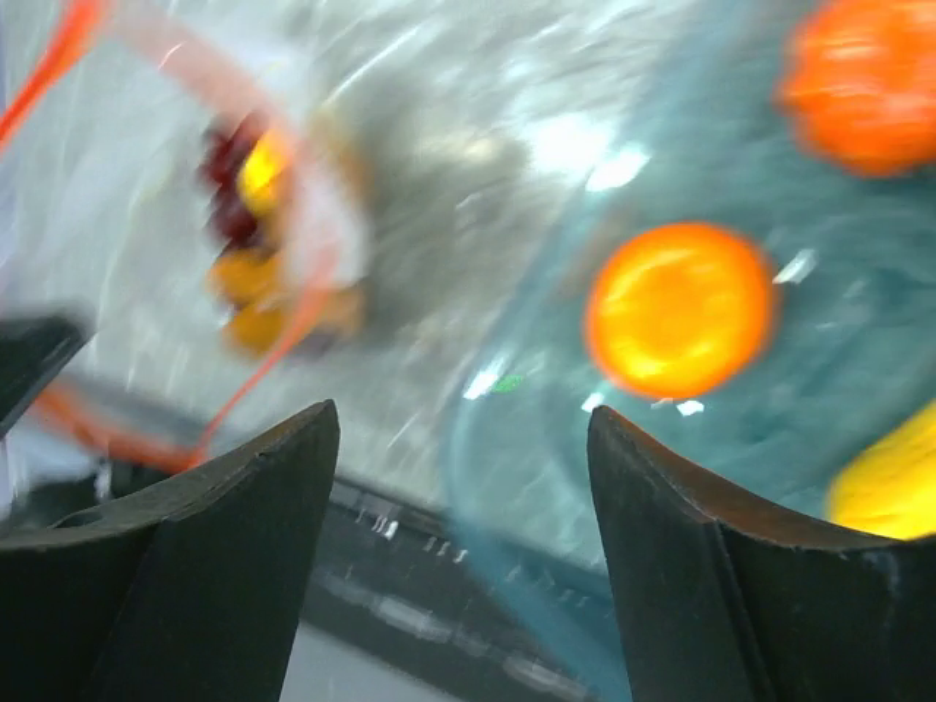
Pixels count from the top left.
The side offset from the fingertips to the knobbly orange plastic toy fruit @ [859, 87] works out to 150 mm to the right.
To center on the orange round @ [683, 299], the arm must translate right.
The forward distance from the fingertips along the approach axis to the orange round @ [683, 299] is 99 mm.
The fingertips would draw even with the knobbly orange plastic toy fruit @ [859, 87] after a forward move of 136 mm.
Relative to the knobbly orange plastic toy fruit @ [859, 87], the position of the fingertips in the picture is lower.
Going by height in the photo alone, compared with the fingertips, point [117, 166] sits higher.
